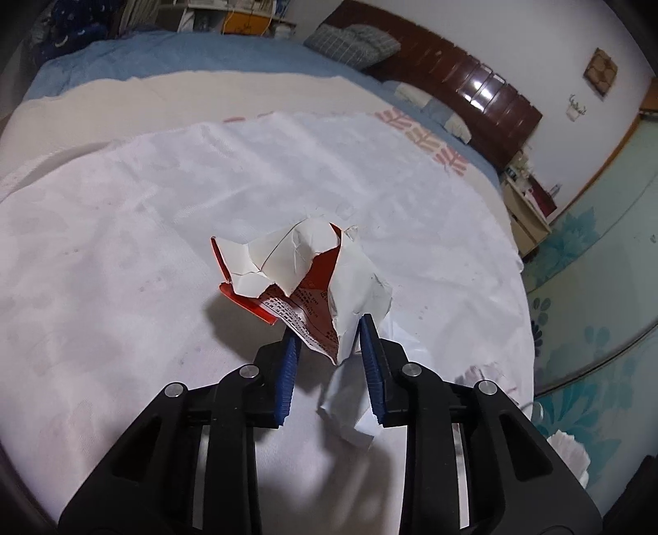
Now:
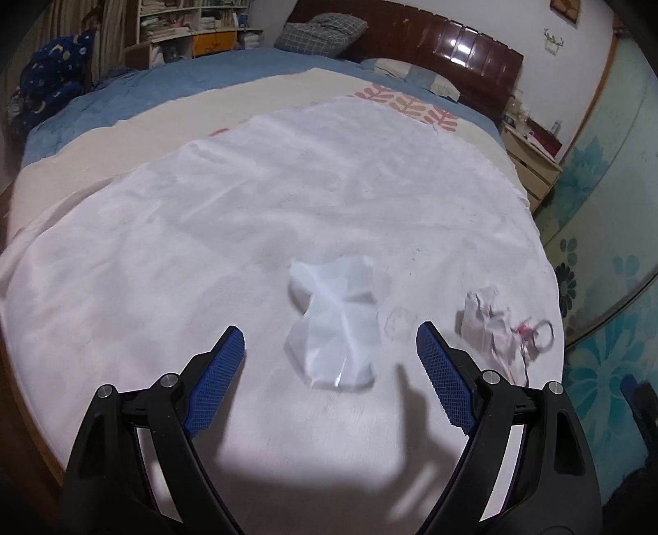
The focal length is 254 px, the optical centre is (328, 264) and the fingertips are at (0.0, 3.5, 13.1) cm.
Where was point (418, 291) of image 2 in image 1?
[421, 354]
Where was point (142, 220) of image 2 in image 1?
[132, 206]
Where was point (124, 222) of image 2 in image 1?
[109, 203]
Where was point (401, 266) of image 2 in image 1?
[407, 324]
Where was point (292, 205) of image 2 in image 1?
[302, 227]
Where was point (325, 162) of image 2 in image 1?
[340, 185]
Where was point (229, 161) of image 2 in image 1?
[240, 157]
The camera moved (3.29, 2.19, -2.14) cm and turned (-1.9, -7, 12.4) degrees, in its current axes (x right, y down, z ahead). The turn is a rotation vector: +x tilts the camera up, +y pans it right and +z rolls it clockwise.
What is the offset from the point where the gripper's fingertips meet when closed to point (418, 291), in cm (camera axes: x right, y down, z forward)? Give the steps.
Match in image 1: (421, 354)
Lens distortion: too large to triangulate
Estimated depth ≈ 18.1 cm
Right of the camera ≈ 6.7 cm
Down from the camera ≈ 2.0 cm
From the fingertips = (right, down, depth) − fingertips = (6.7, 2.0, 18.1) − (0.0, 3.5, 13.1) = (6.7, -1.5, 5.0) cm
Would the fingertips close on that exact spot? no
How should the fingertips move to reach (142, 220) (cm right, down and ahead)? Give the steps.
Match in image 1: (132, 206)
Lens distortion: large, but it has little effect on this depth
Without the rotation = (132, 206) rotated by (1.9, 7, -12.4) degrees = (169, 239)
Parallax in x = 169 − 142 = 27 px
Pixels from centre = 169 − 328 = -159 px
Depth = (focal length × move right − pixels from centre × move ahead) / parallax = (254 × 3.29 − (-159) × (-2.14)) / 27 = (835.66 − 340.26) / 27 = 495.4 / 27 = 18.3 cm
Right of the camera ≈ -16.9 cm
Down from the camera ≈ -4.0 cm
From the fingertips = (right, down, depth) − fingertips = (-16.9, -4.0, 18.3) − (0.0, 3.5, 13.1) = (-16.9, -7.5, 5.2) cm
Would the fingertips close on that exact spot? no
